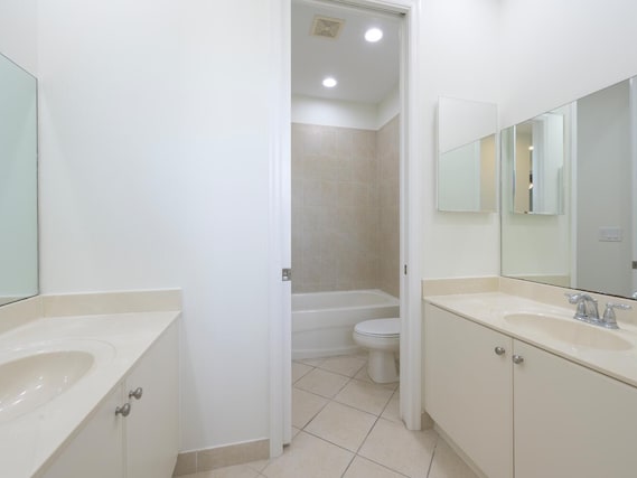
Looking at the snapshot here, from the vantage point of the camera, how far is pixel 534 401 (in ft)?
3.28

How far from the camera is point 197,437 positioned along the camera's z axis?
1401mm

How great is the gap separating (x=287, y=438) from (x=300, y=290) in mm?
1857

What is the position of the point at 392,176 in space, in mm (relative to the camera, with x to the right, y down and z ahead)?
(805, -681, 3181)

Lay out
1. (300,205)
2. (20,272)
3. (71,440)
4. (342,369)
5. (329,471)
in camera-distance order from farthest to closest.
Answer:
(300,205)
(342,369)
(329,471)
(20,272)
(71,440)

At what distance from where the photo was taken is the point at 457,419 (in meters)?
1.40

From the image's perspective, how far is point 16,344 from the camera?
0.97 meters

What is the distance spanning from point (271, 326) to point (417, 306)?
32.3 inches

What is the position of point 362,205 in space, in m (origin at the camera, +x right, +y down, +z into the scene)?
(0.53, -0.40, 3.52)

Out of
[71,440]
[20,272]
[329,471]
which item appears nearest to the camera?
[71,440]

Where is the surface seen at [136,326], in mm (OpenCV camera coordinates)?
(-709, 340, 1151)

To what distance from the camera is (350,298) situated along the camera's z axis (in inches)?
135

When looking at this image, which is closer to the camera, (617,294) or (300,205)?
(617,294)

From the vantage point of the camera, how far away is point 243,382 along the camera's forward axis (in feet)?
4.75

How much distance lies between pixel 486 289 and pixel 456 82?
124cm

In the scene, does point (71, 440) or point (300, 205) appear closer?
point (71, 440)

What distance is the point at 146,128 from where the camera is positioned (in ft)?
4.40

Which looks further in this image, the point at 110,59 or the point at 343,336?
the point at 343,336

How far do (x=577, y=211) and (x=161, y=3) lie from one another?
7.18ft

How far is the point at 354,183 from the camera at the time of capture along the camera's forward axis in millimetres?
3503

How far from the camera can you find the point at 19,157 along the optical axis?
3.83 ft

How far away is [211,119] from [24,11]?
2.53ft

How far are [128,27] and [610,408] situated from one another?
2.22m
